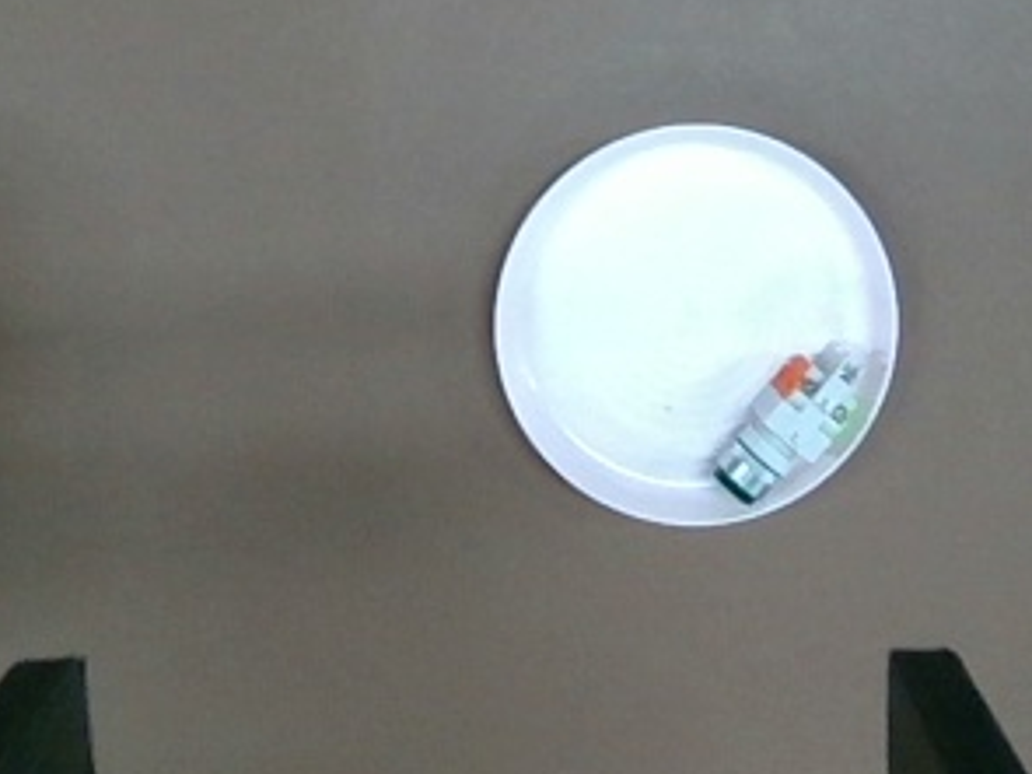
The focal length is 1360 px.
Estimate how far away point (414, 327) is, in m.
0.635
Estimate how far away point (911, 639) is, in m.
0.645
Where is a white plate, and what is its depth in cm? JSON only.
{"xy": [690, 253], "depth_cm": 63.1}
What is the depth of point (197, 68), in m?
0.628
